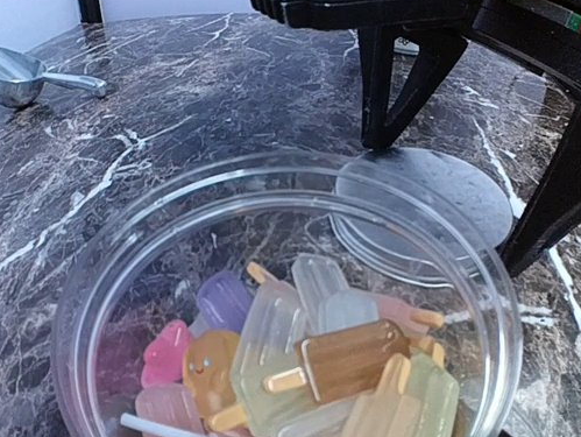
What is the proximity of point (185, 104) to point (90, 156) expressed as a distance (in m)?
0.08

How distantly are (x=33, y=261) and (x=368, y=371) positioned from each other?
0.504 feet

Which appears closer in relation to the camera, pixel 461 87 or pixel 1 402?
pixel 1 402

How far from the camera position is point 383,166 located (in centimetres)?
18.7

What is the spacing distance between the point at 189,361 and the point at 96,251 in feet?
0.30

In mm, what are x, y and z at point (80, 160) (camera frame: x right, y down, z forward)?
(-128, -36, 220)

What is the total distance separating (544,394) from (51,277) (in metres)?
0.19

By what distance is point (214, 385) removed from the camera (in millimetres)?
84

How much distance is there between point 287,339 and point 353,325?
1.5cm

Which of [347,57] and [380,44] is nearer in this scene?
[380,44]

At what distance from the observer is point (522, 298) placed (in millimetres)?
138

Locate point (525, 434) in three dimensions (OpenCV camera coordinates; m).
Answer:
(0.073, 0.067, 0.097)

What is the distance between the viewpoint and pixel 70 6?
1.923ft

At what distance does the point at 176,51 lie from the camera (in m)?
0.39

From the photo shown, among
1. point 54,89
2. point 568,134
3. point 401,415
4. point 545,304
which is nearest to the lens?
point 401,415

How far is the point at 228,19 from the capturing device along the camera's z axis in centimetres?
50.3

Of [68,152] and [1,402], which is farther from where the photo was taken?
[68,152]

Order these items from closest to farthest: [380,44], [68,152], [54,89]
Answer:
1. [380,44]
2. [68,152]
3. [54,89]

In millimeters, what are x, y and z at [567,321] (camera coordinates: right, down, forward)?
(109, 40, 128)

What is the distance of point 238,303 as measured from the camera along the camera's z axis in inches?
4.09

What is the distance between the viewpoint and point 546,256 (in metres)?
0.15

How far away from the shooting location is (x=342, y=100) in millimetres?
274

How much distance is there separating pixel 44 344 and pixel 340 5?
0.14 m
